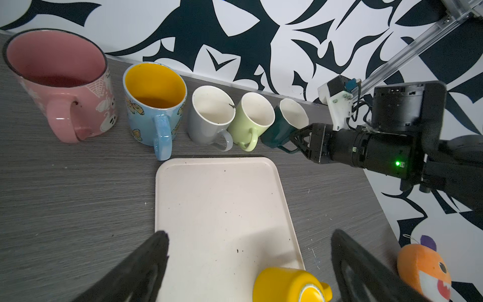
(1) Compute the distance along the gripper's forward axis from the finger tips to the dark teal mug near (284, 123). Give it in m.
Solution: The approach depth from the fingertips to the dark teal mug near (284, 123) is about 0.294 m.
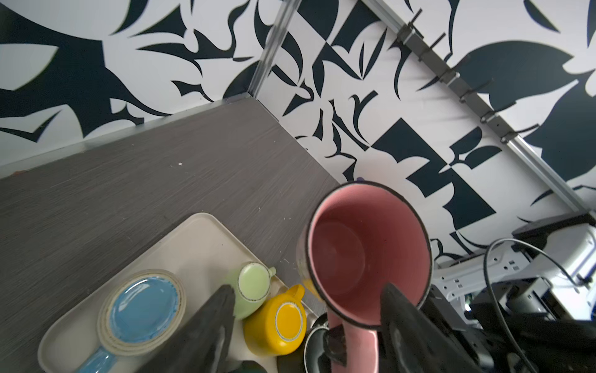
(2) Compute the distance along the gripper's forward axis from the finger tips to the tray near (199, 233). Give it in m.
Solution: The approach depth from the fingertips to the tray near (199, 233) is about 0.276 m.
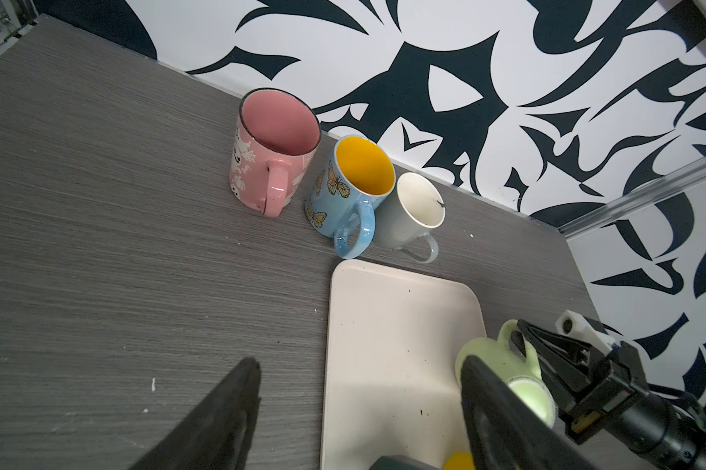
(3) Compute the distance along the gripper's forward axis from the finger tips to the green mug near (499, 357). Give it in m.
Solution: The approach depth from the fingertips to the green mug near (499, 357) is about 0.150 m.
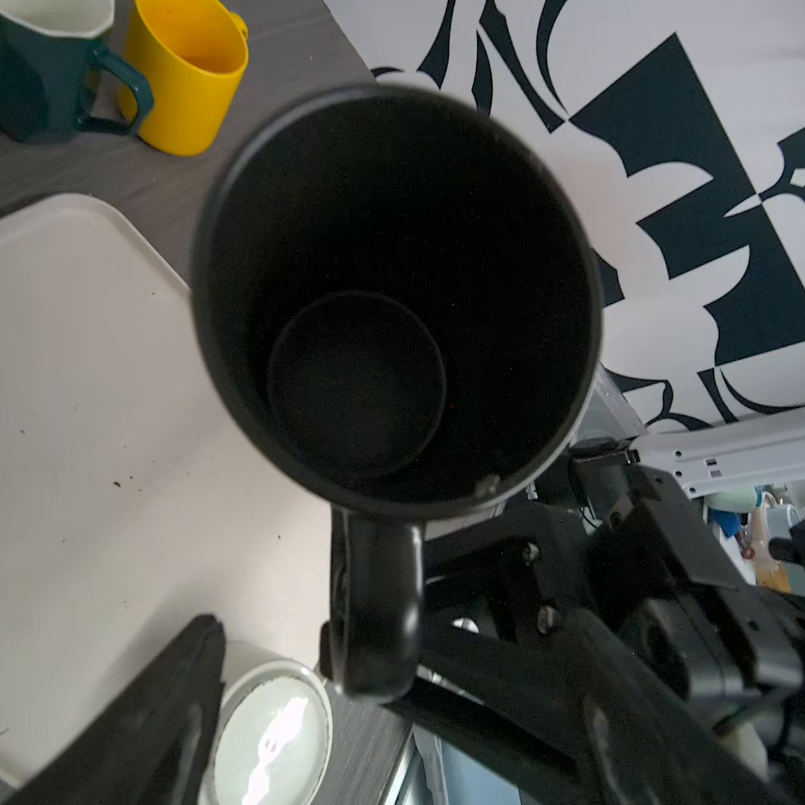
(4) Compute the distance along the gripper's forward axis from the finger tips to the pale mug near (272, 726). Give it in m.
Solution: The approach depth from the fingertips to the pale mug near (272, 726) is about 0.085 m.
